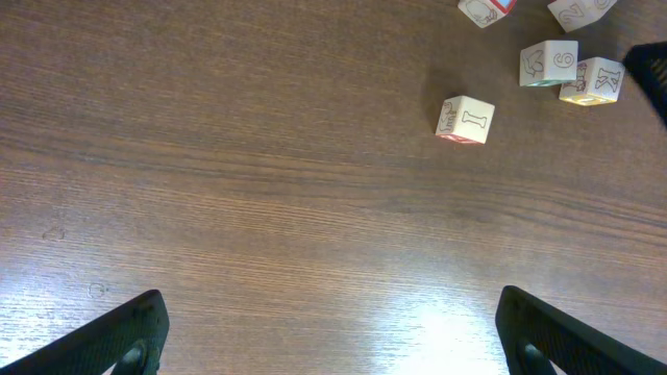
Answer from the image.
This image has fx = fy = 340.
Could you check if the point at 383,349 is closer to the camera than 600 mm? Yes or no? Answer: yes
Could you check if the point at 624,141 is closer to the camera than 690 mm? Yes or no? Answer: yes
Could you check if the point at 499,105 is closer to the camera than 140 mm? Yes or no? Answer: no
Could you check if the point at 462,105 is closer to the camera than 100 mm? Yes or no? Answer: no
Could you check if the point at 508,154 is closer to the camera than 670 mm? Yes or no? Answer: yes
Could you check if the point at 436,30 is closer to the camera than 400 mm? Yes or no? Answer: yes
